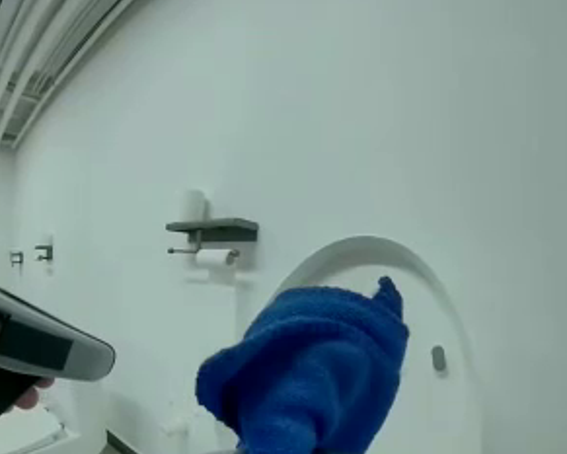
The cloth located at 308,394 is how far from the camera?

87 millimetres

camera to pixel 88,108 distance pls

1685 millimetres

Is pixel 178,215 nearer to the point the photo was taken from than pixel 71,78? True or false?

true

